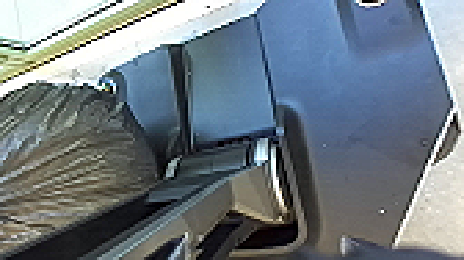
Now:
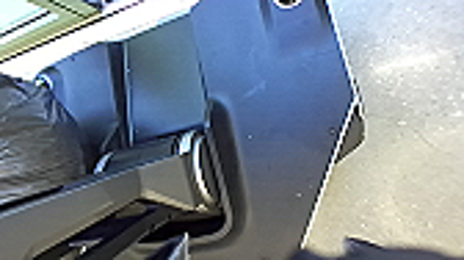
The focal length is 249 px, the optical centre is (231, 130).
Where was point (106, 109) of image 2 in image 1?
[167, 113]
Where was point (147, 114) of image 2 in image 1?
[209, 118]
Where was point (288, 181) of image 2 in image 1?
[369, 195]
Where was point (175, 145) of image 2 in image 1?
[250, 153]
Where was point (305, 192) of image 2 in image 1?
[389, 209]
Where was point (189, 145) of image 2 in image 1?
[265, 153]
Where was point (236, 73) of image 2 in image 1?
[309, 77]
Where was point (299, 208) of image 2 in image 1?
[382, 226]
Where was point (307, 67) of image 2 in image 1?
[394, 72]
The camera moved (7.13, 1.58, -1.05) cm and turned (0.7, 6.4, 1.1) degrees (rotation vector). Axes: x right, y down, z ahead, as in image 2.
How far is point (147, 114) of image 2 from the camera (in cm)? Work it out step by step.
Match in image 1: (209, 118)
Lens distortion: small
Corrected for the turn = (209, 118) rotated by (-0.7, -6.4, -1.1) degrees = (180, 122)
Disparity in x = 180 - 147 = 33 px
Pixels from centre = 180 - 231 = -51 px
Depth = (focal length * move right - pixels from centre * move ahead) / disparity = (249 * 7.13 - (-51) * (-1.05)) / 33 = (1775.37 - 53.55) / 33 = 1721.82 / 33 = 52.2 cm
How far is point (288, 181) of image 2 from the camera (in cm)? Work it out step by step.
Match in image 1: (369, 195)
Lens distortion: small
Corrected for the turn = (369, 195) rotated by (-0.7, -6.4, -1.1) degrees = (336, 192)
Disparity in x = 336 - 288 = 48 px
Pixels from centre = 336 - 231 = 105 px
Depth = (focal length * move right - pixels from centre * move ahead) / disparity = (249 * 7.13 - 105 * (-1.05)) / 48 = (1775.37 - (-110.25)) / 48 = 1885.62 / 48 = 39.3 cm
